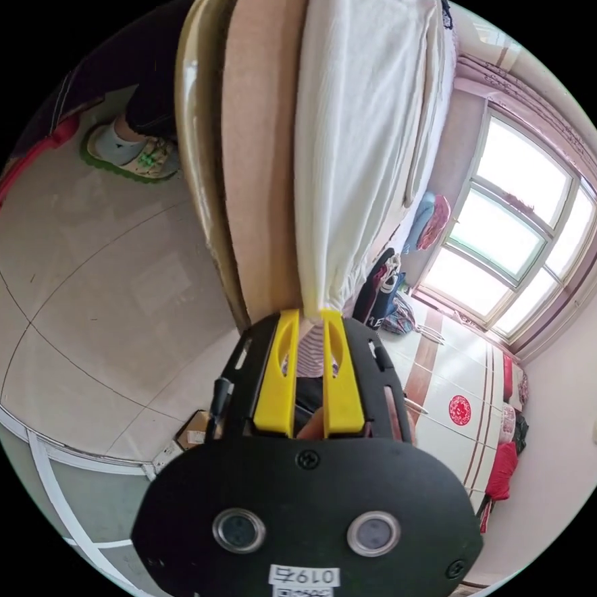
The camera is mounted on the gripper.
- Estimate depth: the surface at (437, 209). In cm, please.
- Estimated at 157.6 cm.
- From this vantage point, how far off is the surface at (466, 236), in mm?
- 2059 mm or so.
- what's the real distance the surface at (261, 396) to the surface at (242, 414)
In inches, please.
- Just about 0.4 in.
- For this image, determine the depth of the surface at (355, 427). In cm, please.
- 5.4 cm from the camera.
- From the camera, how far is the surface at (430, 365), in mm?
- About 1822 mm.
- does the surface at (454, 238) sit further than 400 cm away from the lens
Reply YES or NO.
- NO
